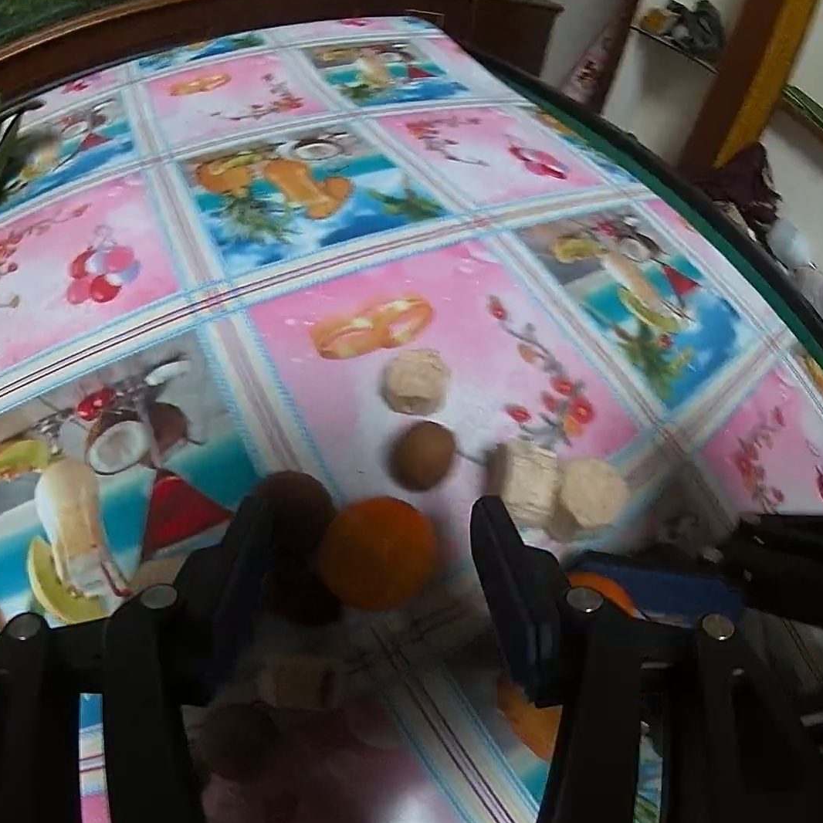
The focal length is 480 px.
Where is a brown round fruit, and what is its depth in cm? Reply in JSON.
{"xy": [422, 453], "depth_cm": 14.0}
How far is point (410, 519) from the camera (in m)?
0.116
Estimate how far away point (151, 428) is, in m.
0.154
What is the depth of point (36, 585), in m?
0.118
